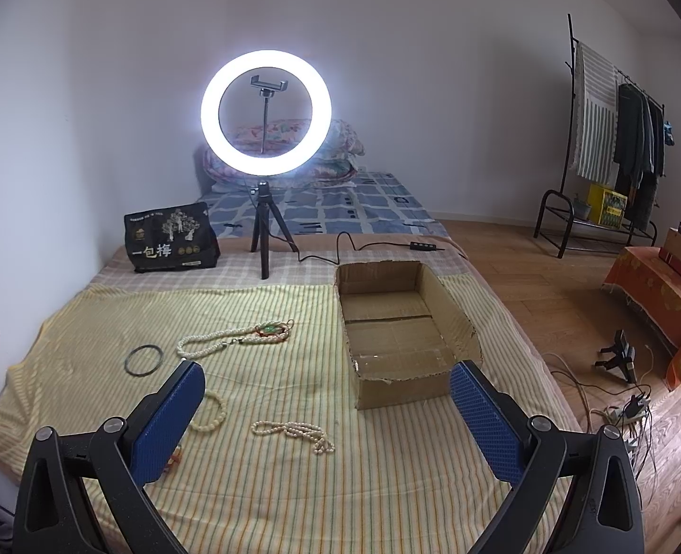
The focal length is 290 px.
> Estimate the camera's range to the spot at 461,121. [centimetres]
approx. 158 cm
> the spot at 337,114 or the spot at 97,398 nearer to camera
the spot at 97,398
> If I drew a straight line from the spot at 97,398 to the spot at 148,108, how long would it be, in centimetres?
approx. 94 cm
> Find the distance between the spot at 482,116 and the camera. [centimetres]
approx. 155 cm
> Distance of the spot at 487,231 from camera < 84 cm? (Y/N)
N
> is the spot at 349,139 further away than 70 cm from cam
(Y/N)
Y
> I want to know how far the spot at 148,108 is from the camera. [centimetres]
approx. 73 cm
